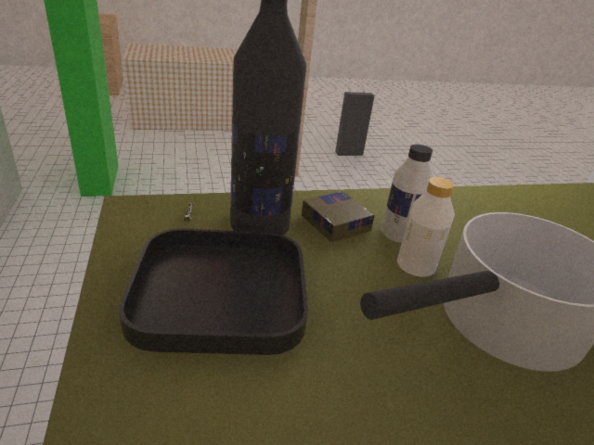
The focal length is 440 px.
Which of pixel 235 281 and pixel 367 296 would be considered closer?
pixel 367 296

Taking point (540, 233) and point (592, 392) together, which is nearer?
point (592, 392)

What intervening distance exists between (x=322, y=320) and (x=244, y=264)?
12.9 cm

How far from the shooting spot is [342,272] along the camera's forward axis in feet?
1.878

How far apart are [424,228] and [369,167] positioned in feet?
6.033

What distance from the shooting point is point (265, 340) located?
1.425ft

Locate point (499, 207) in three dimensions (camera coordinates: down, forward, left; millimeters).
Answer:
(-27, 772, -356)

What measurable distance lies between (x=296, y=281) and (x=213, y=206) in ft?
0.692

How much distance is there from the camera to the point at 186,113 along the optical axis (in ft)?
8.121

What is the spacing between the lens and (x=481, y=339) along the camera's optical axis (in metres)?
0.478

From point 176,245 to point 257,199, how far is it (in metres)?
0.123

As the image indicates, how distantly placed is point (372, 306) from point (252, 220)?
0.934 ft

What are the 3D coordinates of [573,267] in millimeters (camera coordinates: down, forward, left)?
(55, 538, -338)

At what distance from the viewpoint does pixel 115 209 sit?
64.6 centimetres

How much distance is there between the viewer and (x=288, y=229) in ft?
2.108

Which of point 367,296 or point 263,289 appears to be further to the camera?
point 263,289

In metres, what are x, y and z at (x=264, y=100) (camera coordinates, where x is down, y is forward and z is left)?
(-0.141, 0.510, 0.037)

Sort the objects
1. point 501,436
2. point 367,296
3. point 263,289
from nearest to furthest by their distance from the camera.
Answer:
point 367,296
point 501,436
point 263,289

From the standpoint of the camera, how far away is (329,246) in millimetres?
619

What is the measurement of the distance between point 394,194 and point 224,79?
79.77 inches

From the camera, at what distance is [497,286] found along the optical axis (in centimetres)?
43.9

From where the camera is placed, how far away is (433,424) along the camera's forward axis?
39.8 cm

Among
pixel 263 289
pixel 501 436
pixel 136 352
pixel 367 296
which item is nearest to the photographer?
pixel 367 296
